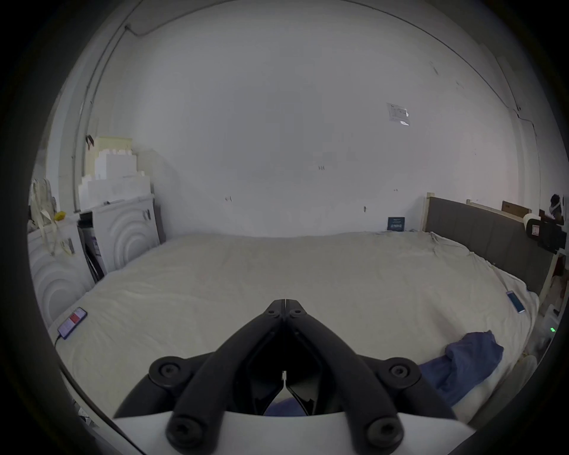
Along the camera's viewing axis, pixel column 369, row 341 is 32.1 cm out.
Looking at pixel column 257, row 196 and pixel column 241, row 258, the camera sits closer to pixel column 241, row 258.
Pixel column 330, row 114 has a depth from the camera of 95.6 cm.
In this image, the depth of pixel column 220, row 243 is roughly 98.2 cm.
